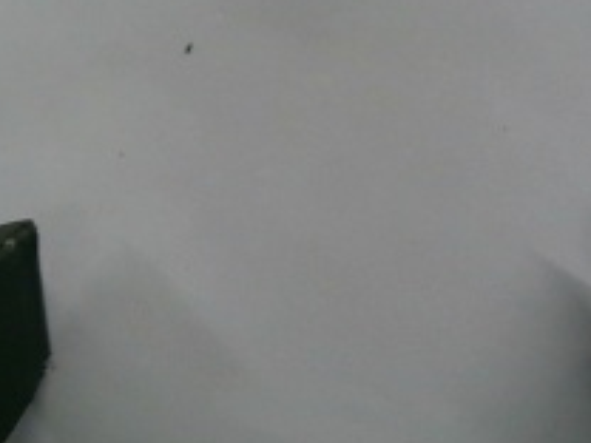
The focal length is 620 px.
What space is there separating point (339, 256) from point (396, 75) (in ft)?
0.135

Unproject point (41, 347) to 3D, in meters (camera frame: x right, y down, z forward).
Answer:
(-0.040, 0.020, 0.095)

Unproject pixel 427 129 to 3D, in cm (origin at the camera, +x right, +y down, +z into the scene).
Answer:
(2.5, -1.8, 11.8)

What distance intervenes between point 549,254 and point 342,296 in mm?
37

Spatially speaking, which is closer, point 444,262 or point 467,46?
point 444,262

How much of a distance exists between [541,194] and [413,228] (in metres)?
0.025

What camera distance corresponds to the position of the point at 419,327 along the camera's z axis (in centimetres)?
10.1

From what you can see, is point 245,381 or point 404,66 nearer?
point 245,381

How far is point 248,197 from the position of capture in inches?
4.35

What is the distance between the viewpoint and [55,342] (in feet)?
0.322

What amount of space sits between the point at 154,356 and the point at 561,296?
6.7 centimetres

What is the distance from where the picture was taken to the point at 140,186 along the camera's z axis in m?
0.111

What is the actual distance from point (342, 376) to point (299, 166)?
0.126 feet

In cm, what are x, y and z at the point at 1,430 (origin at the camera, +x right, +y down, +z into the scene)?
(-3.5, 2.5, 7.3)

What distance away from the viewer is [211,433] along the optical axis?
0.306ft

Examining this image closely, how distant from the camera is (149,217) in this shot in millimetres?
108

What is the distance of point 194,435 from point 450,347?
42 millimetres

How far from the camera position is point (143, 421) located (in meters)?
0.093

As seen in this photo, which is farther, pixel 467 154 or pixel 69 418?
pixel 467 154

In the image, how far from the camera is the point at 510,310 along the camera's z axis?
103 mm

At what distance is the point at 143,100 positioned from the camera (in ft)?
0.391
